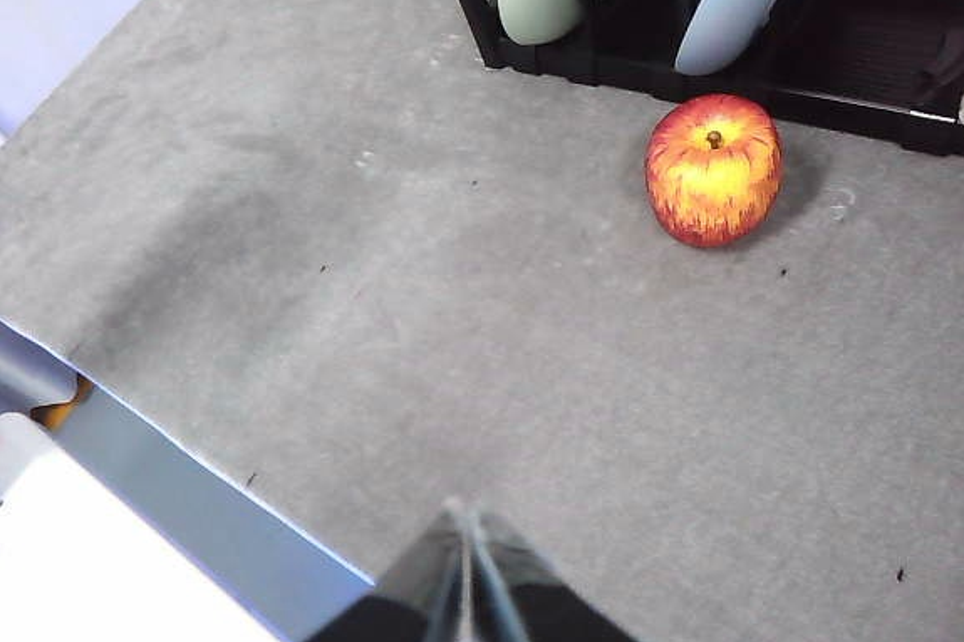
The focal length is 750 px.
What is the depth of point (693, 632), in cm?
33.7
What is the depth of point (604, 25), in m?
0.51
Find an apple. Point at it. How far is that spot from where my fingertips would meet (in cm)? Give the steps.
Where the fingertips would meet: at (467, 525), depth ~ 13.4 cm
Apple: at (713, 163), depth ~ 37.7 cm
Ahead = object depth - fingertip depth = 37.7 - 13.4 = 24.3 cm
Right of the fingertips ~ 12.2 cm
Down from the fingertips ~ -13.3 cm
Distance = sqrt(ahead**2 + right**2 + down**2) = sqrt(24.3**2 + 12.2**2 + (-13.3)**2) = 30.3 cm
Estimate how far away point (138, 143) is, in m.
0.69
